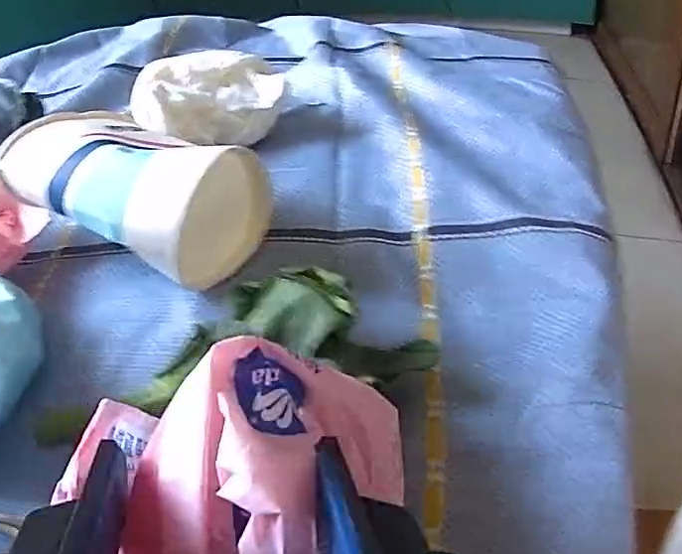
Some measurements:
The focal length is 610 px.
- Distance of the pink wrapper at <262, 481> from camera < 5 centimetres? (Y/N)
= N.
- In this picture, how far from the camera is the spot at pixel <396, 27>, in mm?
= 389
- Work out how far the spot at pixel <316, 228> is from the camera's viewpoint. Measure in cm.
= 24.7
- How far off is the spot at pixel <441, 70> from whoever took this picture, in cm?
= 33.7
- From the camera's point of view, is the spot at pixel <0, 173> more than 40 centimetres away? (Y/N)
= N.
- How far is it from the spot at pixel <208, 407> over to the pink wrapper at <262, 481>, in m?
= 0.018
